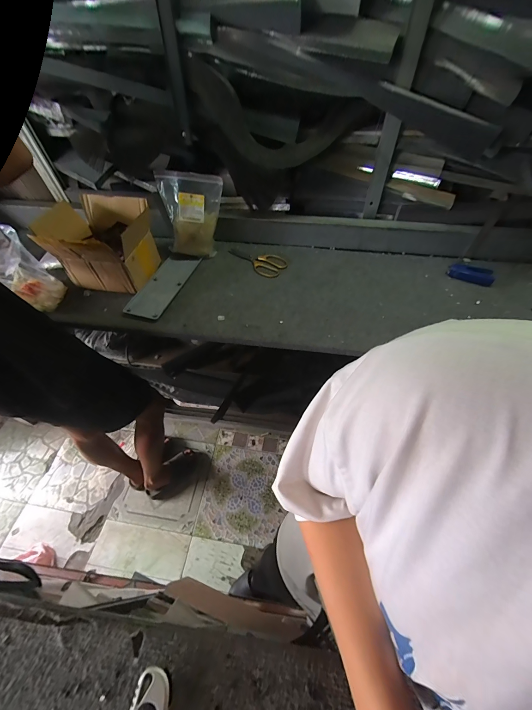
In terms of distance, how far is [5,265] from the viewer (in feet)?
2.138

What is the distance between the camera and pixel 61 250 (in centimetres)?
65.5

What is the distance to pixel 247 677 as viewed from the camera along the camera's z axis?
10.49 inches

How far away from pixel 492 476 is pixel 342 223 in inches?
32.06

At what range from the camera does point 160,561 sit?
1.129 metres

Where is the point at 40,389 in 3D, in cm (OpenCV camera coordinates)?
(-45.1, 6.9, 55.1)

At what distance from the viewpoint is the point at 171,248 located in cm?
85.4

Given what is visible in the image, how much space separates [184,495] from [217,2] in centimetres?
158.5

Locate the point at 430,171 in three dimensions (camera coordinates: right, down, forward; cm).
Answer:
(45.0, -50.0, 75.3)

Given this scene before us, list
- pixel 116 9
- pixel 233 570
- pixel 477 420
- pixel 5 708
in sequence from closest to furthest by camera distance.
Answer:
pixel 477 420, pixel 5 708, pixel 116 9, pixel 233 570

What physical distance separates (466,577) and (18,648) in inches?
16.54

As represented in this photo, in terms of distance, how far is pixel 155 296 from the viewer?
2.433ft

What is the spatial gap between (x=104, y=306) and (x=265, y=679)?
769mm

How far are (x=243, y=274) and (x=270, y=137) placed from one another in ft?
1.183

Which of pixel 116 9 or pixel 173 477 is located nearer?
pixel 116 9

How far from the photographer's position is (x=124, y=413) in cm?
84.6

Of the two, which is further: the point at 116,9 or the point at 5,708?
the point at 116,9

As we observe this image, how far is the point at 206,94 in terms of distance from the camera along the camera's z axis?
2.170 ft

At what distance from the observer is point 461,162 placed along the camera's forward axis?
0.718m

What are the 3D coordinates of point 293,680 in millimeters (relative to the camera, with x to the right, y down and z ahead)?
(26, 309, 261)

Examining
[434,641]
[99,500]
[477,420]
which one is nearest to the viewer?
[477,420]

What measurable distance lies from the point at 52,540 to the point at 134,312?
3.788 ft

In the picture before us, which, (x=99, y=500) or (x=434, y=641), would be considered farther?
(x=99, y=500)
